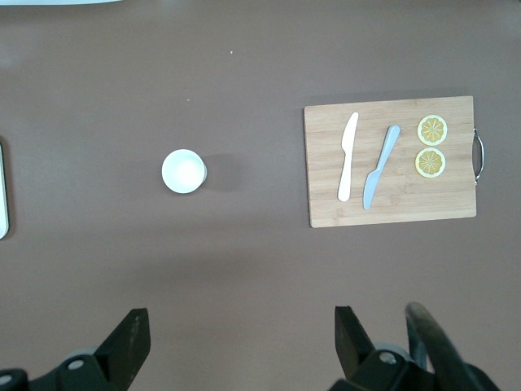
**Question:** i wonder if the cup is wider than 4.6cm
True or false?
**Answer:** True.

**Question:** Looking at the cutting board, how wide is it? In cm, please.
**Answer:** 33.0cm.

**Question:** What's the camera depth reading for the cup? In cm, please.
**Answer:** 56.7cm.

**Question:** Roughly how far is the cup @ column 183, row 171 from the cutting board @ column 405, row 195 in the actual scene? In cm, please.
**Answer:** 43.6cm.

